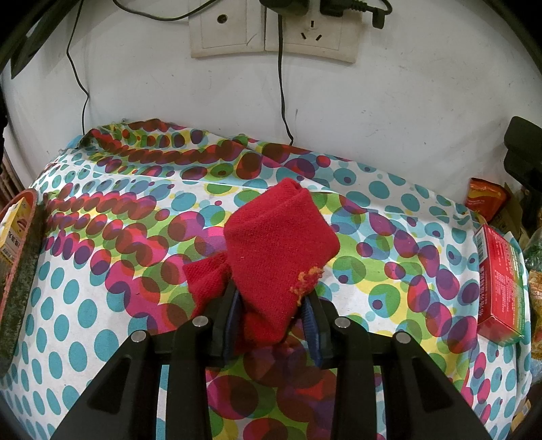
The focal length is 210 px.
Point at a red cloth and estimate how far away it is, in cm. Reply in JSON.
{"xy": [277, 247], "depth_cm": 9.0}
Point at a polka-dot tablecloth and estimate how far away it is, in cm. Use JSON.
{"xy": [101, 304], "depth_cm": 11.2}
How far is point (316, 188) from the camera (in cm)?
17.2
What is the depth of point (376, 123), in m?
0.174
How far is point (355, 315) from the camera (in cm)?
11.5
